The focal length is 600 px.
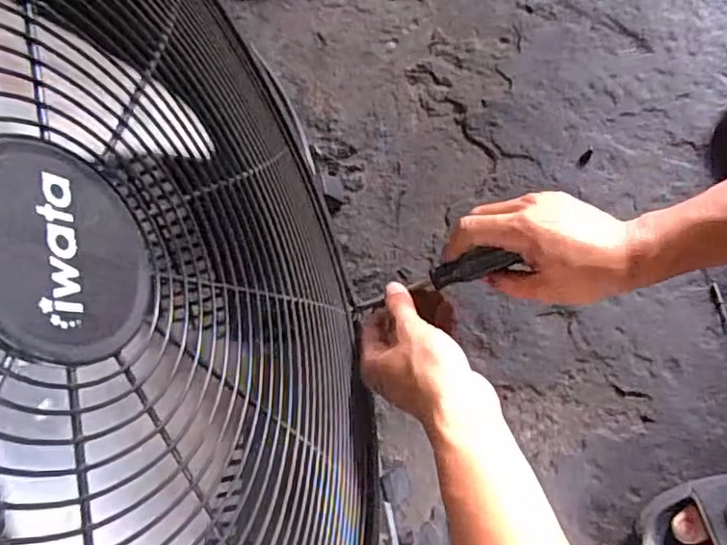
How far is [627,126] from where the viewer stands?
0.593 meters

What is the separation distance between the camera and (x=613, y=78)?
609 millimetres

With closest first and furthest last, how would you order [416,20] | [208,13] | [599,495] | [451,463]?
[451,463], [208,13], [599,495], [416,20]

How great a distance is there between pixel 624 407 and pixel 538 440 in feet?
0.291

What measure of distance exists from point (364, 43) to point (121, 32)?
0.314 m

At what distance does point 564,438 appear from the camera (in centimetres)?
54.2

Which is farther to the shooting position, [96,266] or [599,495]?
[599,495]

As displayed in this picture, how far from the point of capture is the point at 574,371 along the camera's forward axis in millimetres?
551

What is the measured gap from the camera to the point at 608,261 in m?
0.380

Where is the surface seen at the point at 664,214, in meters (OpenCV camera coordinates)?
(0.208, -0.040, 0.386)

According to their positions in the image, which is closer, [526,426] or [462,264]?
[462,264]

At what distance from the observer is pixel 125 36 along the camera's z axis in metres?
0.401

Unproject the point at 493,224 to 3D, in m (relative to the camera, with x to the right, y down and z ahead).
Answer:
(0.091, -0.033, 0.403)

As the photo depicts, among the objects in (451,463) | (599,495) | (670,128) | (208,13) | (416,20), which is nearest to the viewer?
(451,463)

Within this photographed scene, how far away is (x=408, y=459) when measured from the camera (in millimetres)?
561

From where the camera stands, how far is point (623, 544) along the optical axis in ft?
1.693

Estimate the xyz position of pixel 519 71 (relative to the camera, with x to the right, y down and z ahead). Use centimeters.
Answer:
(17.0, -21.6, 62.6)

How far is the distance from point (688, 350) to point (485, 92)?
0.335 m

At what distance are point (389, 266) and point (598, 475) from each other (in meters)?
0.283

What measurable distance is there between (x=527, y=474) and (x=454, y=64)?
455 millimetres

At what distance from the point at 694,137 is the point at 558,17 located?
19.7 cm

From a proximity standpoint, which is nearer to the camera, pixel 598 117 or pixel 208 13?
pixel 208 13

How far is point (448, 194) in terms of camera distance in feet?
2.007
